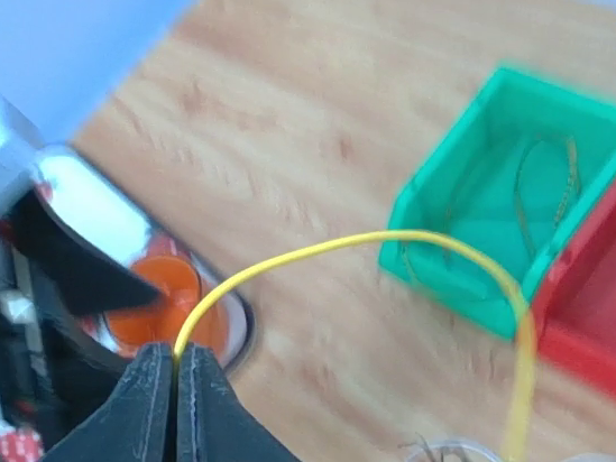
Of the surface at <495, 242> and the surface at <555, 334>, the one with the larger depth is the surface at <495, 242>.
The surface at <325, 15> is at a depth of 0.805m.
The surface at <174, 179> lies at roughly 0.747m from the camera.
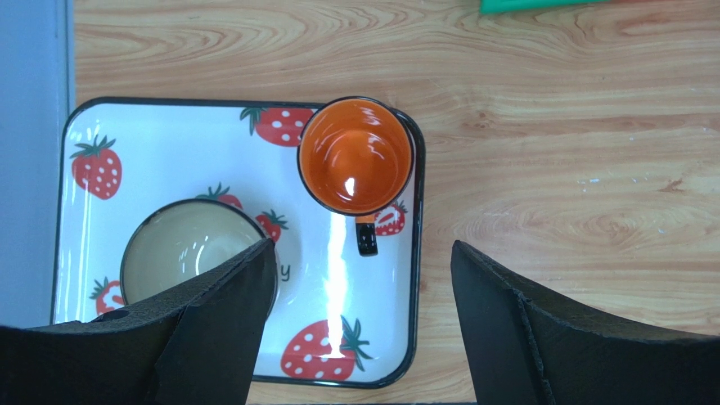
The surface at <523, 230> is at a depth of 0.354m.
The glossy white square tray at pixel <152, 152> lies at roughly 0.366m from the camera.
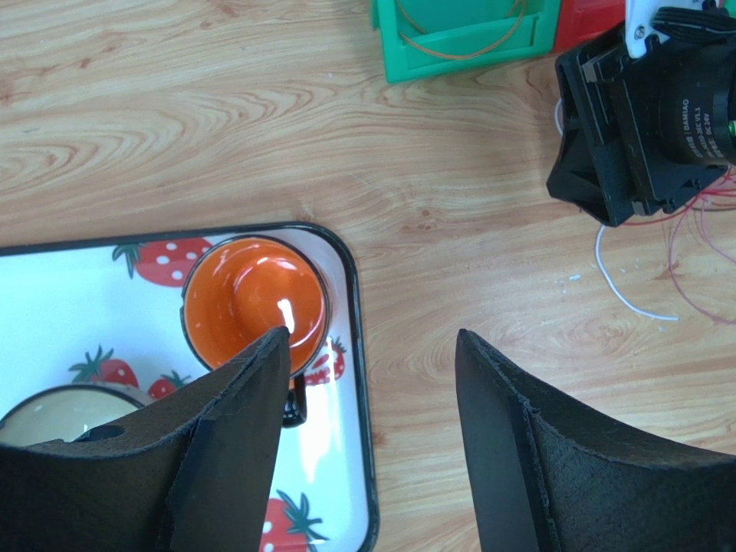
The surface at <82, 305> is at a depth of 0.377m.
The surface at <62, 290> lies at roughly 0.377m from the camera.
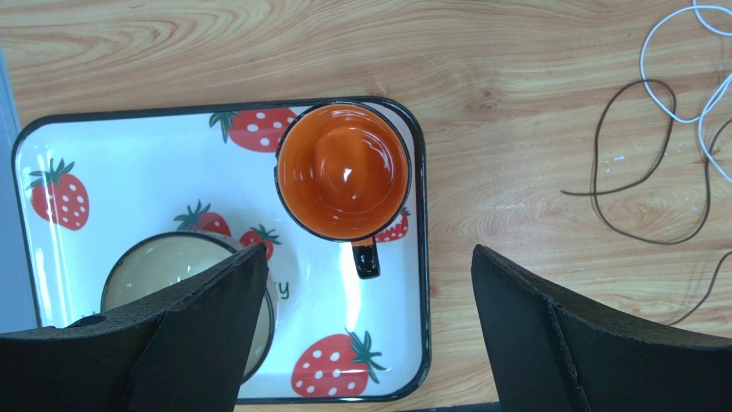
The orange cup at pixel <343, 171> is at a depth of 0.310m.
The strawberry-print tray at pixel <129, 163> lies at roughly 0.327m from the camera.
